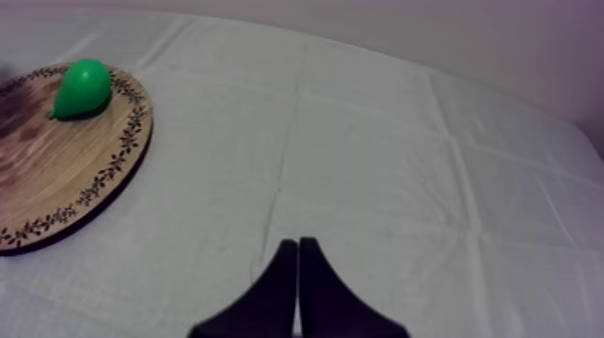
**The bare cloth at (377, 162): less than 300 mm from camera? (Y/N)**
N.

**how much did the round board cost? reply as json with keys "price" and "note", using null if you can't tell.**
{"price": null, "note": "can't tell the price from the photo"}

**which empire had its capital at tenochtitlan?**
the aztec empire

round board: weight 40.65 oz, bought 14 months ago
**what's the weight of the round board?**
the round board weighs 40.65 oz.

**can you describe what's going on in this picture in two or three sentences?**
a pale, creased cloth covers most of the view, with a round wooden board decorated with a leafy border at the left. a shiny green rounded thing that narrows at one end sits on the board. the dark tips of a gripper poke in from the bottom.

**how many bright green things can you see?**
there's just one bright green thing.

